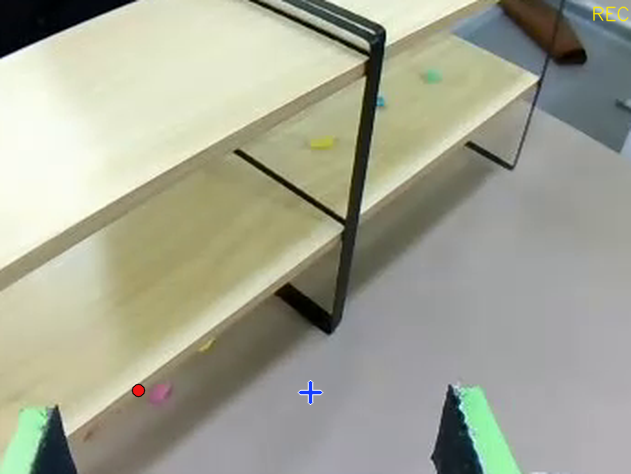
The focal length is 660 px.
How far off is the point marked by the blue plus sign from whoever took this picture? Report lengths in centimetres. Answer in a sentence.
The depth is 66.9 cm.
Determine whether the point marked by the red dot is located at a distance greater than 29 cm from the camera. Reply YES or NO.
YES
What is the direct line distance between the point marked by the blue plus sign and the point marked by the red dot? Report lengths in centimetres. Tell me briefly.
roughly 23.1 cm
